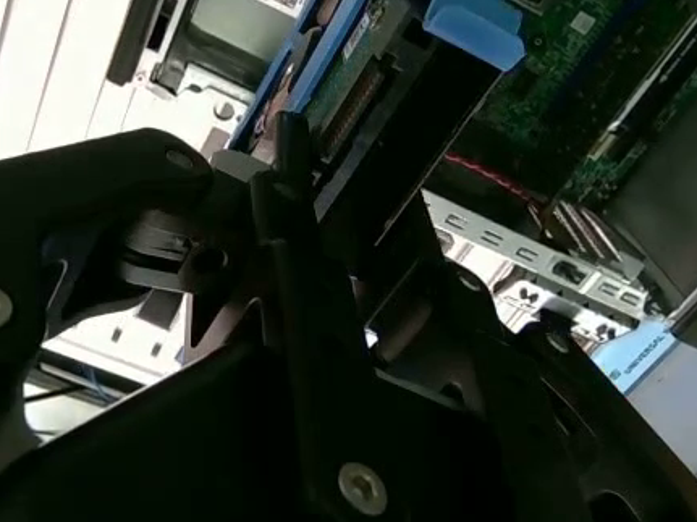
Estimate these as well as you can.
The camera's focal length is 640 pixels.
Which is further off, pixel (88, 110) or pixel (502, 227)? Pixel (88, 110).
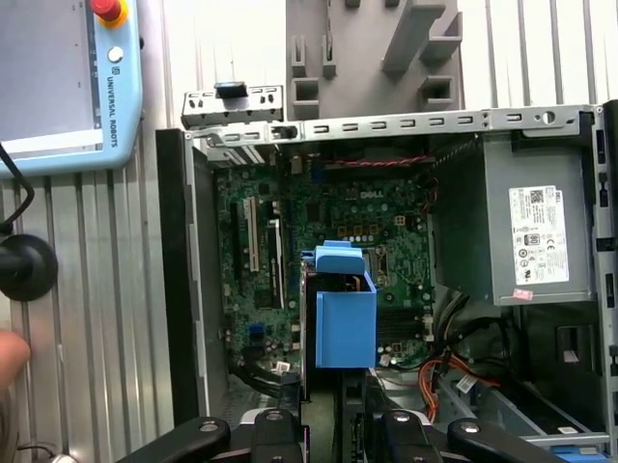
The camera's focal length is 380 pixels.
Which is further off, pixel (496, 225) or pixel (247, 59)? Pixel (247, 59).
